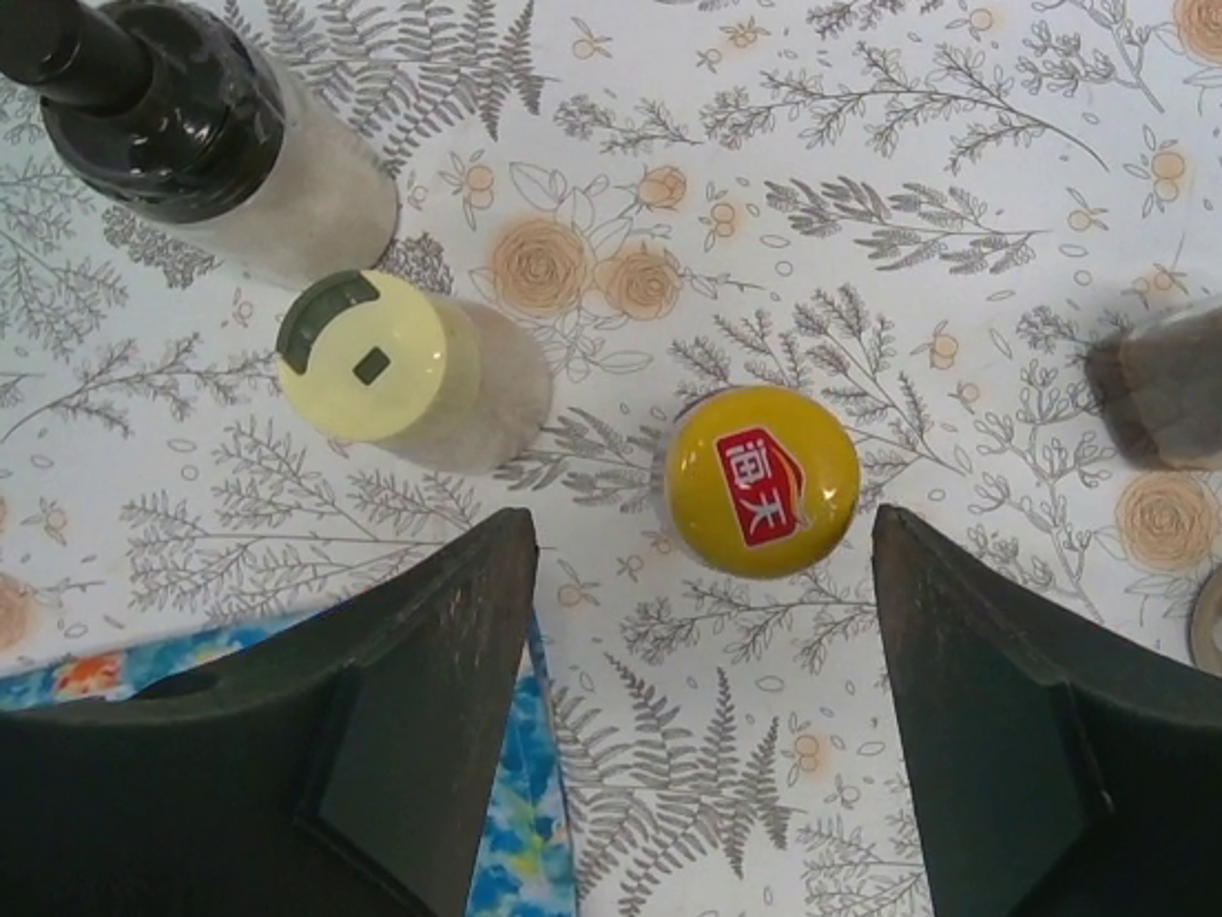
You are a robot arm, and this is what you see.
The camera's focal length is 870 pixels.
Relative to the camera, the white black-capped bottle at <169, 114> sits at a depth of 22.6 centimetres.
The depth of the yellow-capped bottle at <760, 472> is 14.4 centimetres.
From the image, the width of the yellow-capped bottle at <760, 472> is estimated at 3.4 centimetres.
